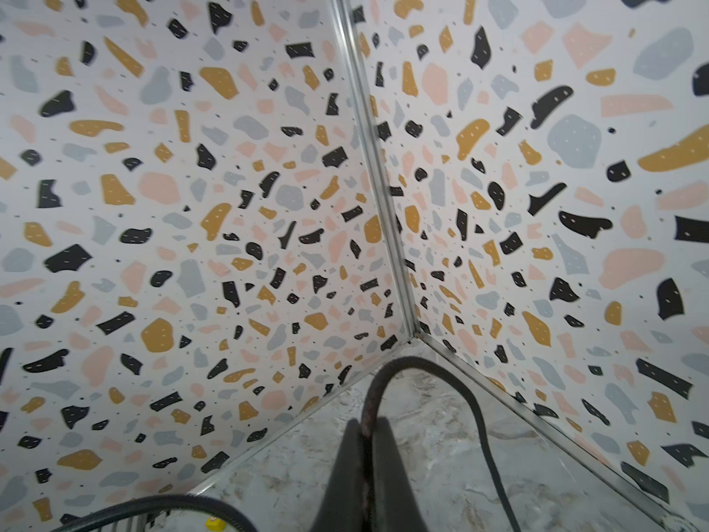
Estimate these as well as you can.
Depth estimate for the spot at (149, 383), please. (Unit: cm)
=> 62 cm
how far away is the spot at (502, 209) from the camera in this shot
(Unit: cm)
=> 46 cm
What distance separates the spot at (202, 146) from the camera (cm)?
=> 56 cm
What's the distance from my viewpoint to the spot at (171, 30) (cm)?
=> 50 cm
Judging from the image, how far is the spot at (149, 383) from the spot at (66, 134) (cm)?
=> 43 cm
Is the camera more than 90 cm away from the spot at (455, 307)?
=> nope
